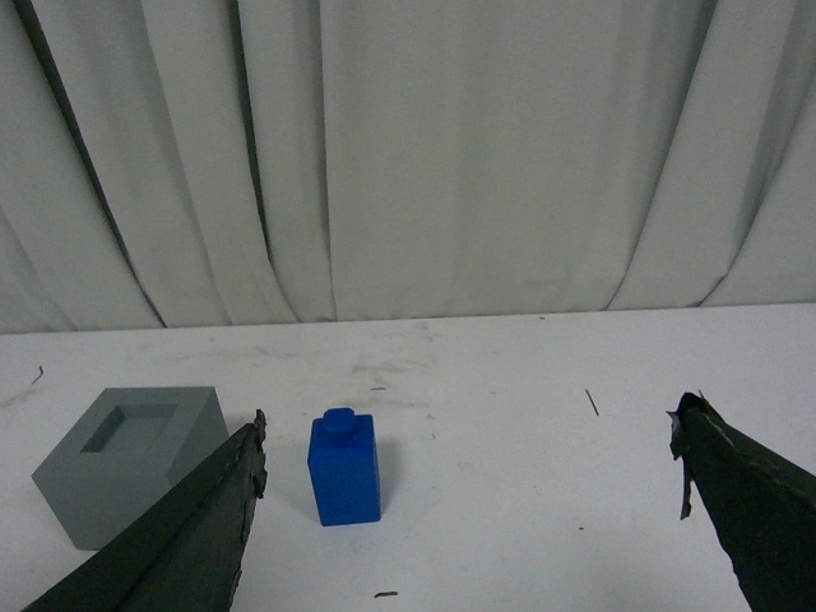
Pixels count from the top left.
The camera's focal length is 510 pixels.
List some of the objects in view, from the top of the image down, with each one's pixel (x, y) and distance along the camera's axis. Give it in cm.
- white curtain: [174, 163]; 49.0 cm
- gray box: [131, 445]; 36.7 cm
- blue block: [342, 460]; 34.4 cm

